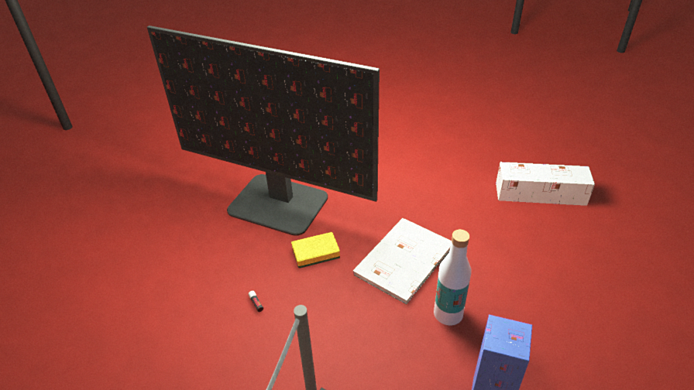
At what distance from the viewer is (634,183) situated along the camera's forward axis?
1417mm

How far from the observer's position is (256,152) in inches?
50.91

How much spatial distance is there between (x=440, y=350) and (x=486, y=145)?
2.296ft

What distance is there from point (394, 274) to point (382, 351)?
18.6cm

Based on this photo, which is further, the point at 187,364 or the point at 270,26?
the point at 270,26

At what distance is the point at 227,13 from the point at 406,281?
1591 mm

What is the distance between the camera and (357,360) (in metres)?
1.053

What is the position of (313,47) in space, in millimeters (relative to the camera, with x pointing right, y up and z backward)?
(-126, 551, -2036)

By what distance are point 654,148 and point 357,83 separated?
968 mm

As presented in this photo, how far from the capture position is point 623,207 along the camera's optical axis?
134.9 cm

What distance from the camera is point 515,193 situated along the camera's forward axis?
1357mm

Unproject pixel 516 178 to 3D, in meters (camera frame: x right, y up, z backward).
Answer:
(0.414, 0.041, -1.335)

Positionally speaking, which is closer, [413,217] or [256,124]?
[256,124]

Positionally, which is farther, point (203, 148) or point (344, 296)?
point (203, 148)

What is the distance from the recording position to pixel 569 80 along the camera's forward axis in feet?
5.931

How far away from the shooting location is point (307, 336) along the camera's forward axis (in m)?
0.765

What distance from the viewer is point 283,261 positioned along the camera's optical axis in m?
1.247
